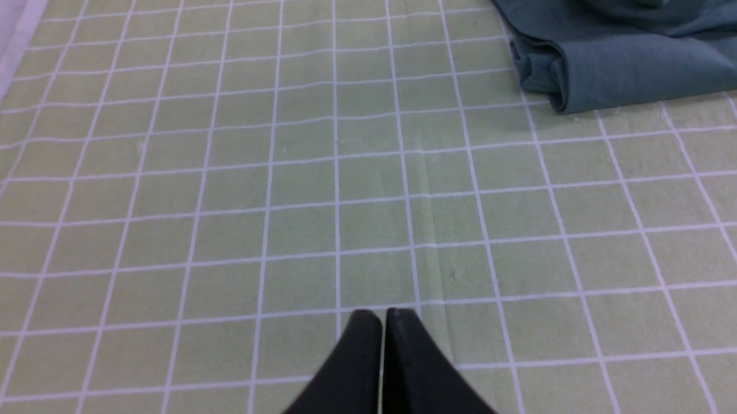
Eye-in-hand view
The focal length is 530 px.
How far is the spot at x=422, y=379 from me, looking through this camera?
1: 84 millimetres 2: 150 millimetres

1

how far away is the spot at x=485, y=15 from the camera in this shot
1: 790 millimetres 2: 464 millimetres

2

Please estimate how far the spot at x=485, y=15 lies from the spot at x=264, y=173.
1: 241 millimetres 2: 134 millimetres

1

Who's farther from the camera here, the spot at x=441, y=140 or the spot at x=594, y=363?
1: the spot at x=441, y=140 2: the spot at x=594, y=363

1

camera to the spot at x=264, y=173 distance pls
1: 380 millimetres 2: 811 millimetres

1

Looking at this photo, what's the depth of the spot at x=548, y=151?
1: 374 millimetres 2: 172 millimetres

1

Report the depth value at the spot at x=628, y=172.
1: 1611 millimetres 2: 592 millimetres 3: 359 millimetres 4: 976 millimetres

3

